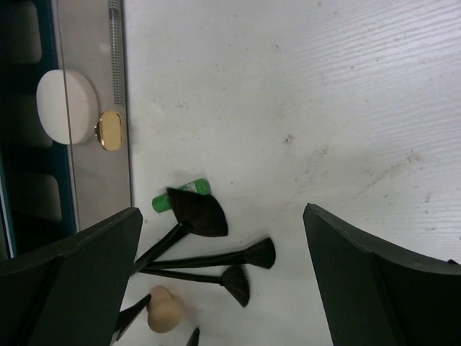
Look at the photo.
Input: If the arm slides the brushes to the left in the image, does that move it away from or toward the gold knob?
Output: toward
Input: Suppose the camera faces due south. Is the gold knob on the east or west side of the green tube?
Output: east
